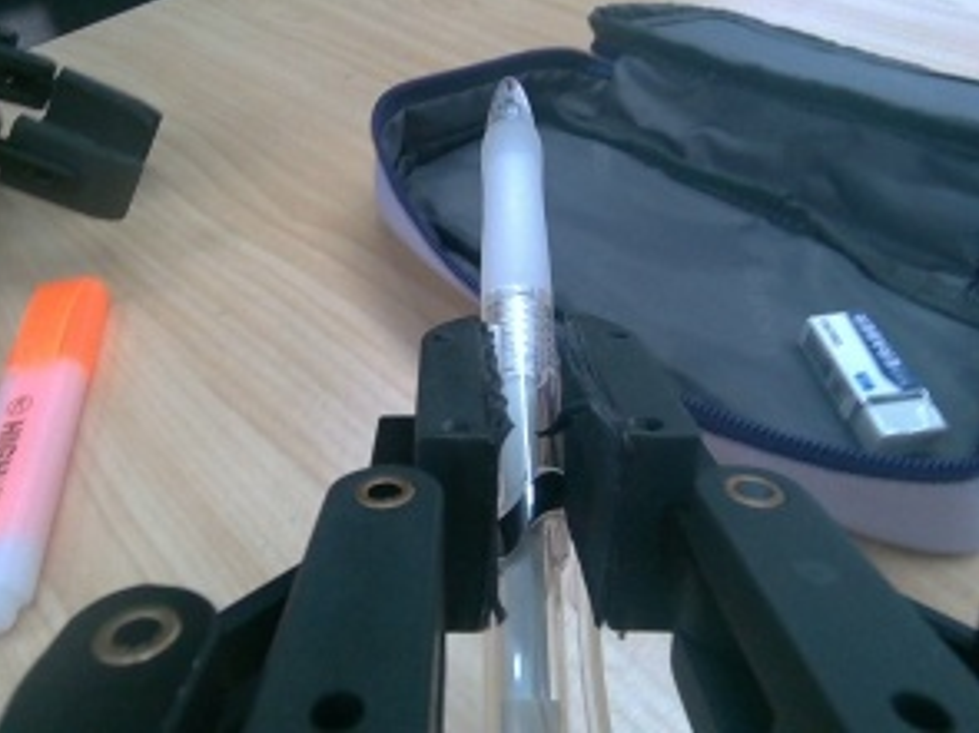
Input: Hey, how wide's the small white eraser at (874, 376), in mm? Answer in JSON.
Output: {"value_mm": 21}
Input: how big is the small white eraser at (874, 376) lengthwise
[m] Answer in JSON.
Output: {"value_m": 0.043}
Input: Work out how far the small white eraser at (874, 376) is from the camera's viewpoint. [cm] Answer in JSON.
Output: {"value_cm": 18.9}
